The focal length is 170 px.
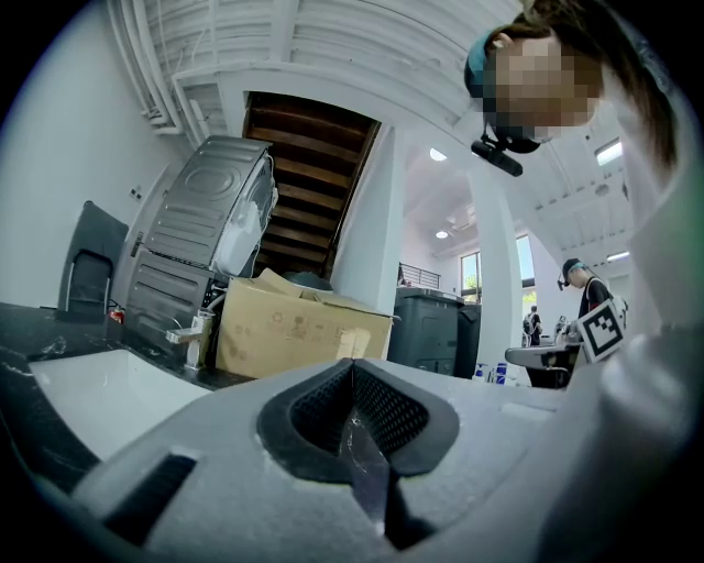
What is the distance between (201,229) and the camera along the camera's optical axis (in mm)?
639

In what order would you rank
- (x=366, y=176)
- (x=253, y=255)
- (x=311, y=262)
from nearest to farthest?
1. (x=253, y=255)
2. (x=366, y=176)
3. (x=311, y=262)

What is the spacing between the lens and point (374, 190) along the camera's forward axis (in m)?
1.31

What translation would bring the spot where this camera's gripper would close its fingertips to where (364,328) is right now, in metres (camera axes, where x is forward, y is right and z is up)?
(0.385, 0.030, -0.105)

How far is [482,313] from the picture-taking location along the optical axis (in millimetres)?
1016

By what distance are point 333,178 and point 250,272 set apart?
128.8 centimetres

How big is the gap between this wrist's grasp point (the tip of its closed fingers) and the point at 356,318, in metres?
0.39

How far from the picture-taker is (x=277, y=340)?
43.6 cm

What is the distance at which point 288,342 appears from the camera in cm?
44.2

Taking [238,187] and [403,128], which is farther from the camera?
[403,128]

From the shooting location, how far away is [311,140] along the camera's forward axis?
54.01 inches

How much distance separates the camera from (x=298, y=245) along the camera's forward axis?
7.505ft

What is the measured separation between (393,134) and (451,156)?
2.026 feet

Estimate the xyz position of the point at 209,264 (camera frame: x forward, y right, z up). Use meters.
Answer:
(0.641, -0.669, 0.058)

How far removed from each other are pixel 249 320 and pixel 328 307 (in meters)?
0.23

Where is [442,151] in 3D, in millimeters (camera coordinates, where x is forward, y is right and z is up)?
(1235, 856, 1190)

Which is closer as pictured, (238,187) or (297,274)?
(238,187)

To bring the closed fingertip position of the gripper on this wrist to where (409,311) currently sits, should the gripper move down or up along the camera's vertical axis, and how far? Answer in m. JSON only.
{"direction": "down", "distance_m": 0.163}

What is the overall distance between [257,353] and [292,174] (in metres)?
1.79

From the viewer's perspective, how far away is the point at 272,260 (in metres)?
2.39

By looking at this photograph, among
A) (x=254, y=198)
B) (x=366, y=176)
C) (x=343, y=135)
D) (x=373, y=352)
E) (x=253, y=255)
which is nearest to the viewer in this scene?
(x=373, y=352)

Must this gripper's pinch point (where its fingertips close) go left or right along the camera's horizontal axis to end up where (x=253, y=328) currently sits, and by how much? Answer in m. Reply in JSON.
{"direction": "left", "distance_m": 0.292}

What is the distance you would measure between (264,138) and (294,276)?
1434mm

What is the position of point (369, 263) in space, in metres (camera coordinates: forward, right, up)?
(1.039, 0.107, 0.085)

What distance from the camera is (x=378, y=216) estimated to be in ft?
3.50

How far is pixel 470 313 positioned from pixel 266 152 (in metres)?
1.92

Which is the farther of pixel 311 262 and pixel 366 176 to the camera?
pixel 311 262
